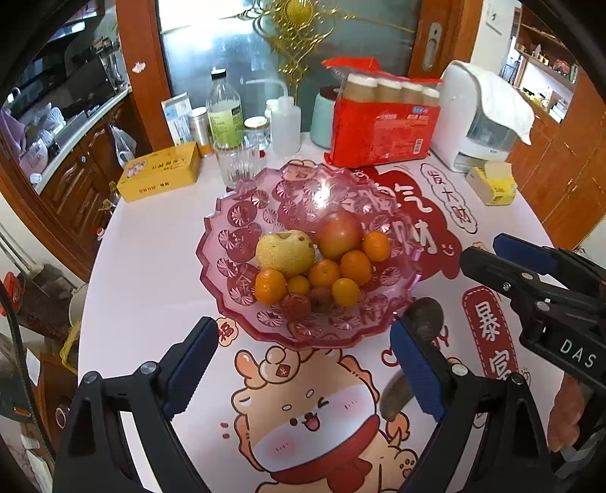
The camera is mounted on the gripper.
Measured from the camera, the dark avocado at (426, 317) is 241 mm away.
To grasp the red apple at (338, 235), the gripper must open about 58 mm.
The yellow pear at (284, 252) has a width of 73 mm.
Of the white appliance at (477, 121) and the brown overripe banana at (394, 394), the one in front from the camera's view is the brown overripe banana.
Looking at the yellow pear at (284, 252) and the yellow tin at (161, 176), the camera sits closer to the yellow pear.
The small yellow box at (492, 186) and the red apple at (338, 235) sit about 454 mm from each other.
